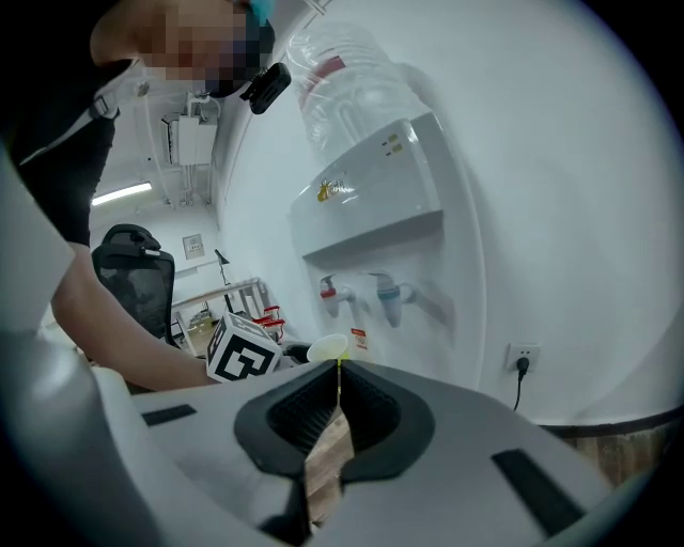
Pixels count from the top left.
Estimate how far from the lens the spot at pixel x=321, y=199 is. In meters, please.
It's roughly 0.21 m from the lens.
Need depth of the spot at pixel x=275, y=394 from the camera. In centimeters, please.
That's 6 cm.
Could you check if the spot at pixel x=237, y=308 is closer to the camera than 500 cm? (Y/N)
Y
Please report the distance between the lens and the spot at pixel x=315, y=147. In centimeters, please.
Maybe 28 cm.
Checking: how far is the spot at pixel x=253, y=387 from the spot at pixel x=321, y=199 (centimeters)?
roughly 22 cm
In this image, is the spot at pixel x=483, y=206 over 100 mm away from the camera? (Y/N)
Y
